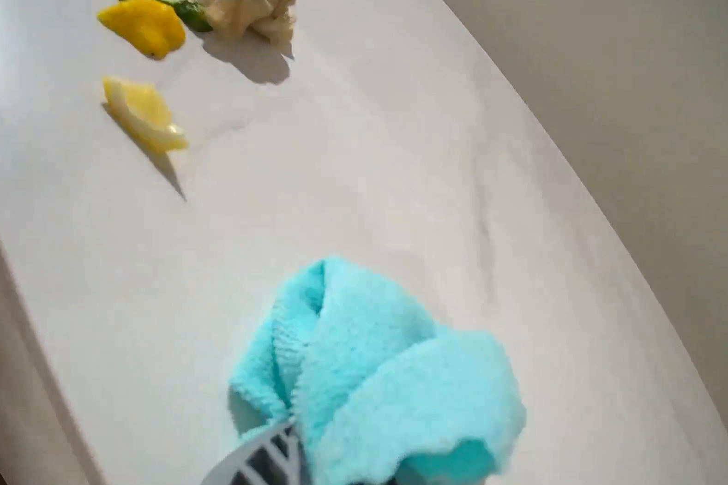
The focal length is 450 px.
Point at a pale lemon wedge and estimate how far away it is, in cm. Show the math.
Pixel: (137, 108)
Edges: (124, 129), (162, 98)
Size in the image = √((162 − 124)² + (129 − 98)²) = 49 px
Physical size ≈ 1.7 cm
Distance from the camera = focal length × physical size / size in the image = 450 × 1.7 / 49 = 15.6 cm
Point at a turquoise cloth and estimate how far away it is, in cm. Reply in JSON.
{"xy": [384, 387], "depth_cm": 8.7}
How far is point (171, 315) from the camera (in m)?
0.127
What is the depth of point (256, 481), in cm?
8.2
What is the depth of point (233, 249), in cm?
15.5
